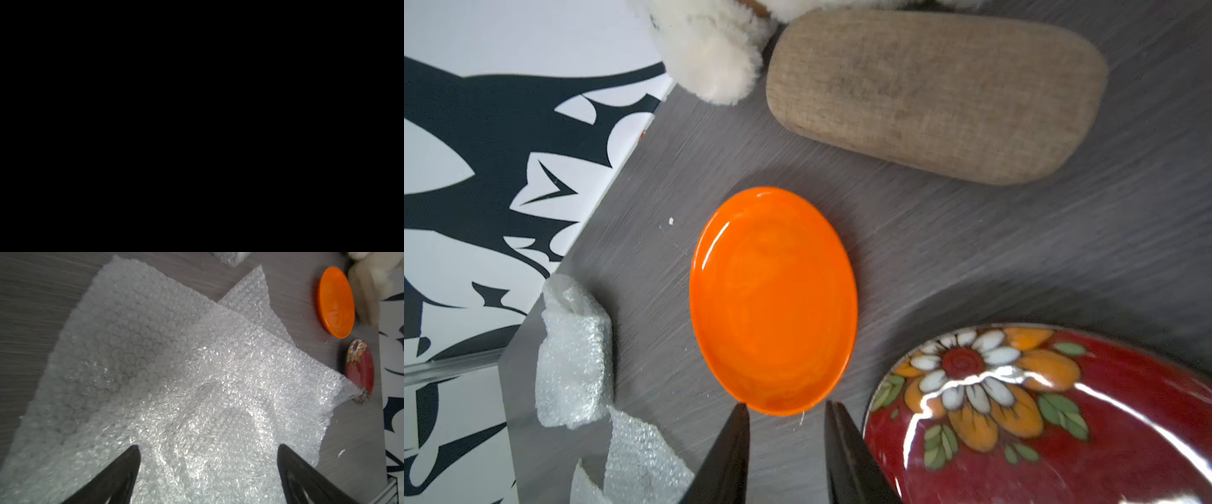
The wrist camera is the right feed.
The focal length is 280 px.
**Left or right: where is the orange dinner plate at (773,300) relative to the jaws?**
The orange dinner plate at (773,300) is positioned to the gripper's left.

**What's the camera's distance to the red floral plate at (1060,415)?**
The distance from the camera to the red floral plate at (1060,415) is 4.8 inches.

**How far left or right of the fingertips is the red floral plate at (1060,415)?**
The lateral offset of the red floral plate at (1060,415) from the gripper fingertips is 4.5 inches to the right.

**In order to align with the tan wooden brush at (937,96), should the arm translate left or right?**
Relative to the end effector, the tan wooden brush at (937,96) falls on the right.

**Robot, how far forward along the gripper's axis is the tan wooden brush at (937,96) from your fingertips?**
The axial distance from the jaws to the tan wooden brush at (937,96) is 3.3 inches.

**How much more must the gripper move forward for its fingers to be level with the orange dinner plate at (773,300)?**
For the fingertips to be even with the orange dinner plate at (773,300), the arm must advance 4.6 inches.

